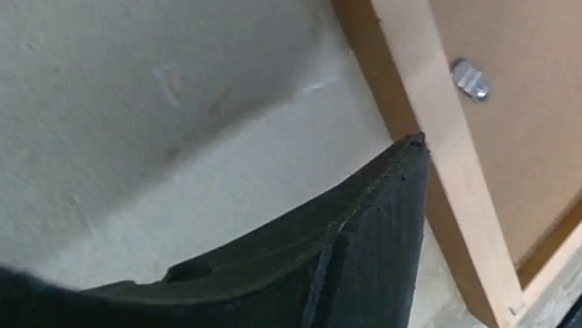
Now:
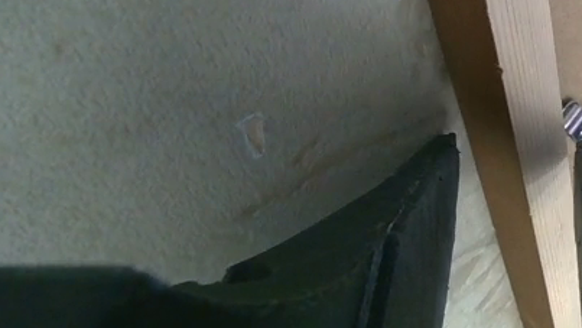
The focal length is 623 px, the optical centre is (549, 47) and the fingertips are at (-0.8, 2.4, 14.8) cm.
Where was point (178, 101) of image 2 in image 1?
[101, 48]
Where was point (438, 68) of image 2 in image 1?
[336, 33]
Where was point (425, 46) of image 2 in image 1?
[320, 12]
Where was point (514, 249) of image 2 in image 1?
[435, 211]
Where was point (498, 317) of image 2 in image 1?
[433, 282]
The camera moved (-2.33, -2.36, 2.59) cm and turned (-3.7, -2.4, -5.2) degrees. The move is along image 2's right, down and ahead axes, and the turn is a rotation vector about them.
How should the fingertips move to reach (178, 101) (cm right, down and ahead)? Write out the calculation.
In image 1: (101, 48)
Lens distortion: small
Corrected for the turn = (101, 48) rotated by (3.7, 2.4, 5.2) degrees = (141, -30)
Disparity in y = -30 - 101 = -131 px
Pixels from centre = -30 - 47 = -77 px
Depth = (focal length * move down - pixels from centre * move ahead) / disparity = (623 * (-2.36) - (-77) * 2.59) / (-131) = (-1470.28 - (-199.43)) / (-131) = -1270.85 / (-131) = 9.7 cm
Right of the camera = (x - centre x) * depth / focal length = (178 - 549) * 9.7 / 623 = -5.8 cm
Down from the camera = (y - centre y) * depth / focal length = (101 - 47) * 9.7 / 623 = 0.8 cm
Offset = (right, down, depth) - fingertips = (-5.8, 0.8, 9.7) - (-0.8, 2.4, 14.8) = (-5.0, -1.6, -5.1) cm
Between the fingers? no
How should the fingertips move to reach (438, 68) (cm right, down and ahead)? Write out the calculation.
In image 1: (336, 33)
Lens distortion: small
Corrected for the turn = (336, 33) rotated by (3.7, 2.4, 5.2) degrees = (368, -25)
Disparity in y = -25 - 68 = -93 px
Pixels from centre = -25 - 47 = -72 px
Depth = (focal length * move down - pixels from centre * move ahead) / disparity = (623 * (-2.36) - (-72) * 2.59) / (-93) = (-1470.28 - (-186.48)) / (-93) = -1283.8 / (-93) = 13.8 cm
Right of the camera = (x - centre x) * depth / focal length = (438 - 549) * 13.8 / 623 = -2.5 cm
Down from the camera = (y - centre y) * depth / focal length = (68 - 47) * 13.8 / 623 = 0.5 cm
Offset = (right, down, depth) - fingertips = (-2.5, 0.5, 13.8) - (-0.8, 2.4, 14.8) = (-1.7, -1.9, -1.0) cm
Between the fingers? no
